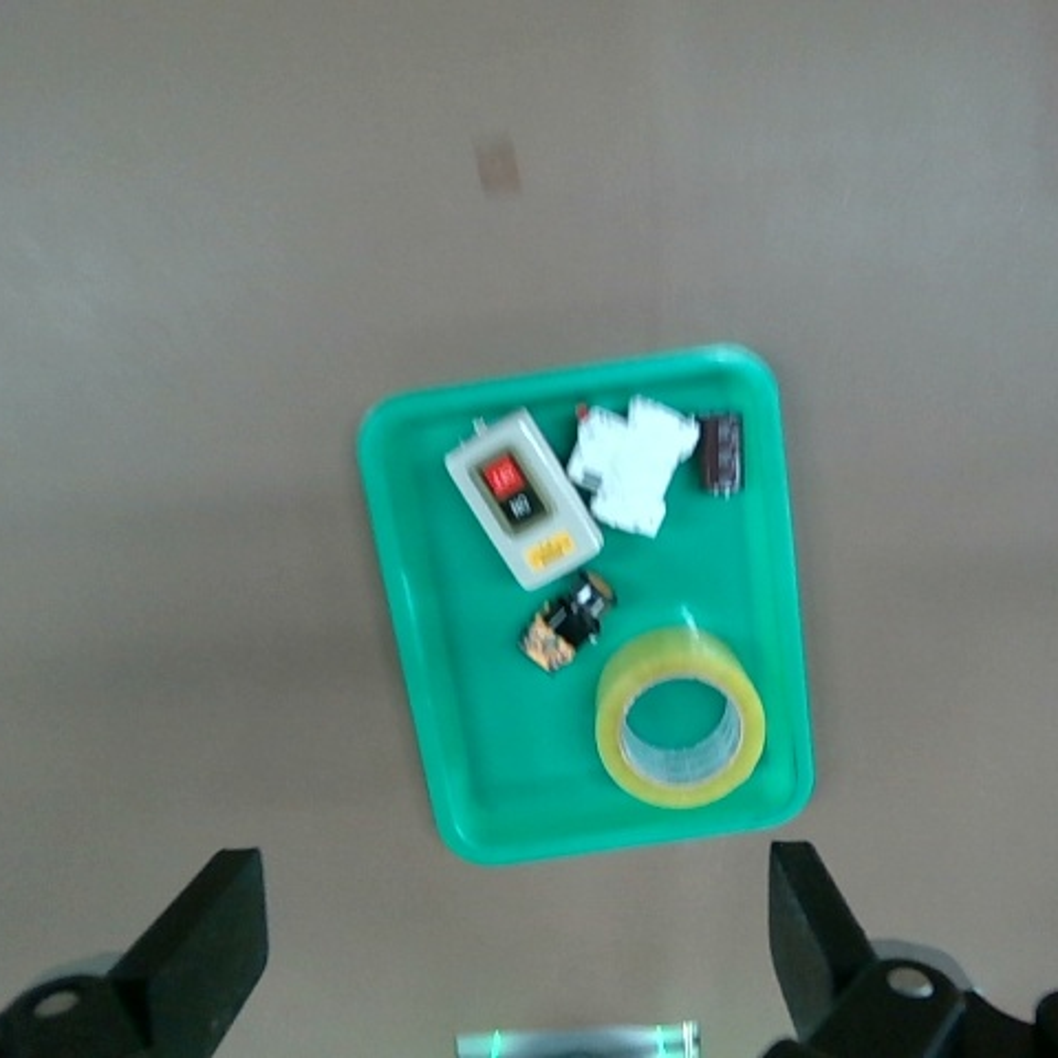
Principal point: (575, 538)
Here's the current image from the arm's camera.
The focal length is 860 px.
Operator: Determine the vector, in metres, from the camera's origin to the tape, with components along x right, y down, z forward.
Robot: (0.063, 0.161, 0.576)
